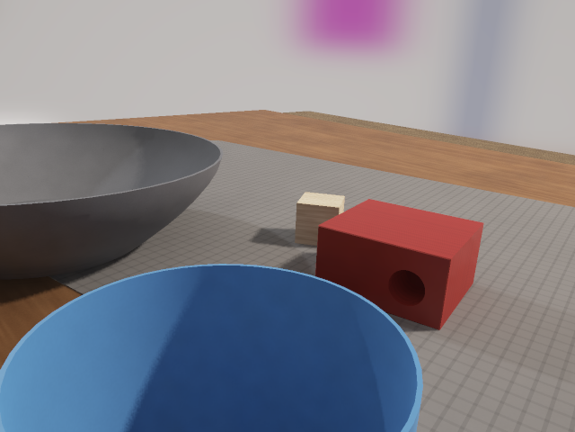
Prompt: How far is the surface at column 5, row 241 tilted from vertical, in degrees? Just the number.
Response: 39

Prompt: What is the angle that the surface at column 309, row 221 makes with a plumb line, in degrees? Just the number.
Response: 0

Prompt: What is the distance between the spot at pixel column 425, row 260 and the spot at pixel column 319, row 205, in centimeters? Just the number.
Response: 10.9

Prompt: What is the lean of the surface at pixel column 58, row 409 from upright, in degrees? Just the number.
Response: 2

